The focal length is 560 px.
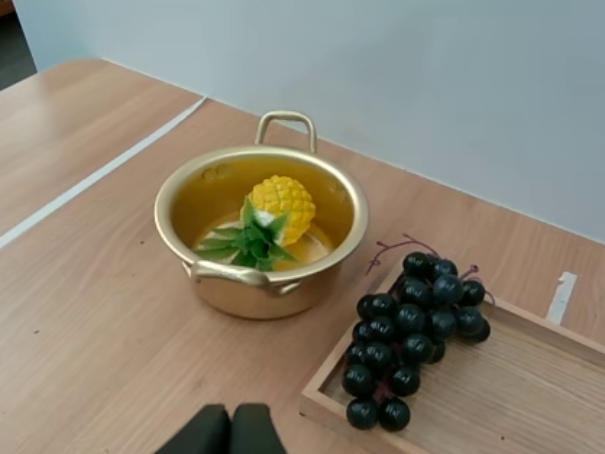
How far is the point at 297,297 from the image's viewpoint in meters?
0.420

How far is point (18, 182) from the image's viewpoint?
0.559m

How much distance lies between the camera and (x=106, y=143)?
0.616m

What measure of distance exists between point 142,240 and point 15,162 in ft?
0.622

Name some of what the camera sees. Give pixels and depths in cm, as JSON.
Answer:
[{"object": "wooden tray", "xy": [584, 431], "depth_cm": 36.9}, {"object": "desk", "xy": [49, 288], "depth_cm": 45.8}, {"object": "pineapple", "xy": [281, 201], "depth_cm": 46.9}, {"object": "gold pot", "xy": [267, 294], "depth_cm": 39.2}]

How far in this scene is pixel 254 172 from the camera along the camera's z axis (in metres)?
0.506

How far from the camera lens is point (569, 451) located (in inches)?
14.08

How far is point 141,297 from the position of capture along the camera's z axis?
0.456 m

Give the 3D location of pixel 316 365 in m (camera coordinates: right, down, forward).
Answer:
(0.010, 0.104, 0.412)

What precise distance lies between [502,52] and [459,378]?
0.275 m

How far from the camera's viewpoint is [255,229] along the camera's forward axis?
45.0 cm

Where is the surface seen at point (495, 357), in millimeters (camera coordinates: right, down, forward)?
(145, 98, 413)

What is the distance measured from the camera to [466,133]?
54.4 cm

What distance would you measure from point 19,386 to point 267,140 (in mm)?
362

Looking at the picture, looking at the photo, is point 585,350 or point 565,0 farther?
point 565,0

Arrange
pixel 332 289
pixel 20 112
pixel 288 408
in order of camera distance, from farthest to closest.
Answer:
pixel 20 112, pixel 332 289, pixel 288 408

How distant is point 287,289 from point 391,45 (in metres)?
0.270

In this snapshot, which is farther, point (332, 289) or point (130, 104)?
point (130, 104)
